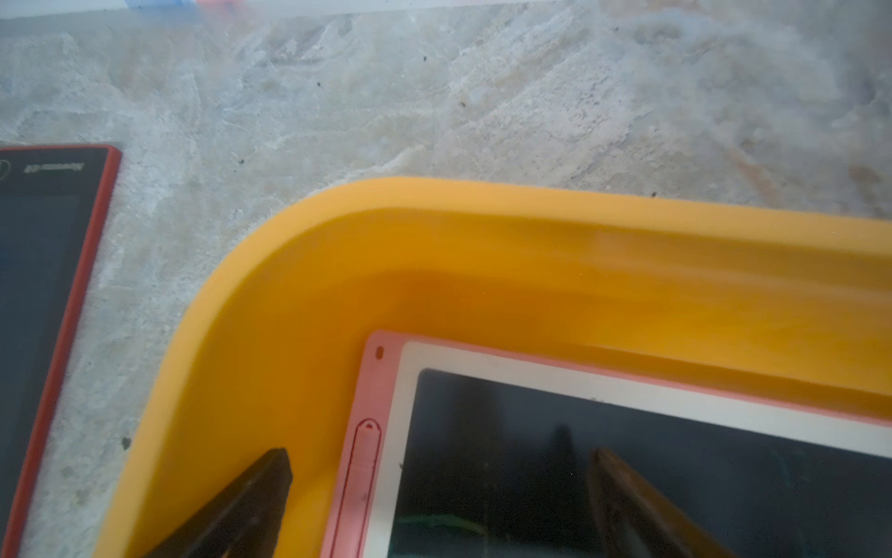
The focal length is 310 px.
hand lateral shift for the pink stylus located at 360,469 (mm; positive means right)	-30
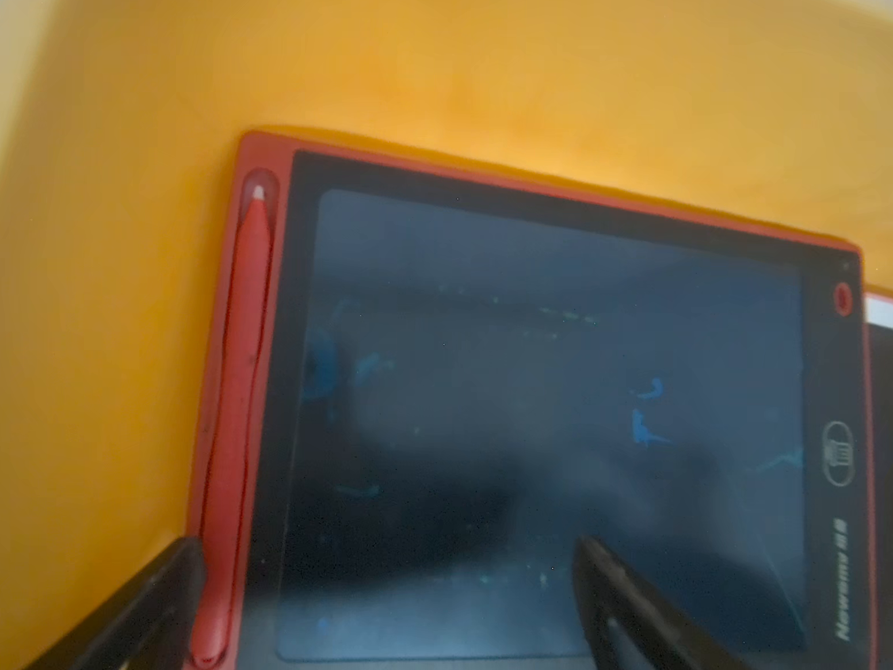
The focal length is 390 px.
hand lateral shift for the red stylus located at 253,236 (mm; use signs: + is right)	-37
